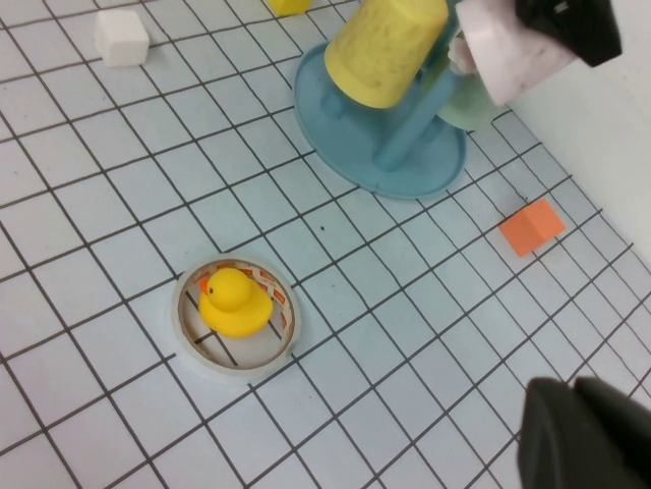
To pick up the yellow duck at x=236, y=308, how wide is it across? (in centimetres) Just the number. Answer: 5.1
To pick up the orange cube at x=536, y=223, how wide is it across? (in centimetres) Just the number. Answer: 4.9
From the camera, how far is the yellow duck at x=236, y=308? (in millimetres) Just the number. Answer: 413
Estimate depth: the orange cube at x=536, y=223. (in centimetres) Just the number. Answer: 57.6
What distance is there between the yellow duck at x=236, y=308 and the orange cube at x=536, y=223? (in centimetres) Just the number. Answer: 31.2
